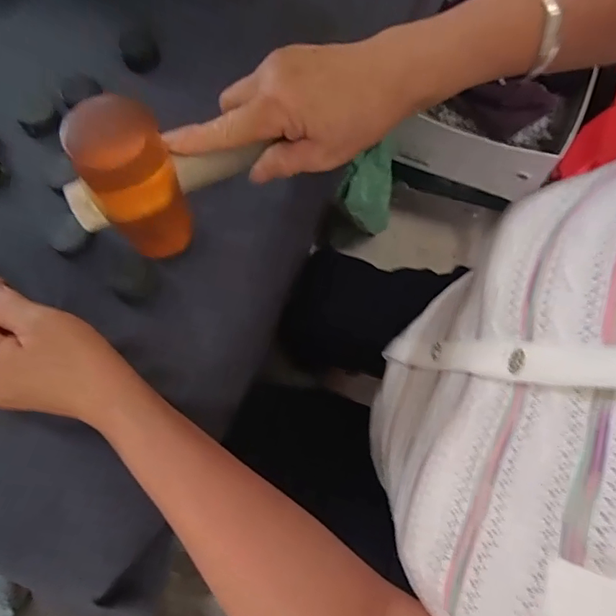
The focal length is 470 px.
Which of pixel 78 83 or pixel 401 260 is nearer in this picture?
pixel 78 83

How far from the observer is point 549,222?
0.811 feet

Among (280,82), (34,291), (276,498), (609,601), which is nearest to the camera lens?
(609,601)

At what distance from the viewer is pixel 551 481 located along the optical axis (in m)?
0.18

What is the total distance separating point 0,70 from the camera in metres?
0.45

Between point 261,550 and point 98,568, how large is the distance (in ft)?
0.37

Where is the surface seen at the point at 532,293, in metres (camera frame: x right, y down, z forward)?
(0.109, -0.007, 0.231)

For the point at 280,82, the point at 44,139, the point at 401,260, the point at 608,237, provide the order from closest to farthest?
the point at 608,237 < the point at 280,82 < the point at 44,139 < the point at 401,260

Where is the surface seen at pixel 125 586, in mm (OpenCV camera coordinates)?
(-120, 183, 295)

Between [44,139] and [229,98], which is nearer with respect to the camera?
[229,98]

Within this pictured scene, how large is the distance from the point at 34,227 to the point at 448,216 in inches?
30.71

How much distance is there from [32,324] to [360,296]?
1.023ft

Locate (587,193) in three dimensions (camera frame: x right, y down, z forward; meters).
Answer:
(0.142, -0.057, 0.245)

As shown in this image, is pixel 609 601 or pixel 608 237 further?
pixel 608 237

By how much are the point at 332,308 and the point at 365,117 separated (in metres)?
0.25

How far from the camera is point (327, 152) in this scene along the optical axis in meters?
0.29

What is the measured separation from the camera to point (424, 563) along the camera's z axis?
0.714 ft

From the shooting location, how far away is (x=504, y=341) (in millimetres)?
241

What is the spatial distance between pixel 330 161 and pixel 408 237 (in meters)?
0.69

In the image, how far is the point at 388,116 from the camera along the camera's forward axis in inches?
10.86

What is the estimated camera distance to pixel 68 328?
275mm

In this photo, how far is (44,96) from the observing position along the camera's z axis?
0.42 metres

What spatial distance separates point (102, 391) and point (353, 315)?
11.34 inches
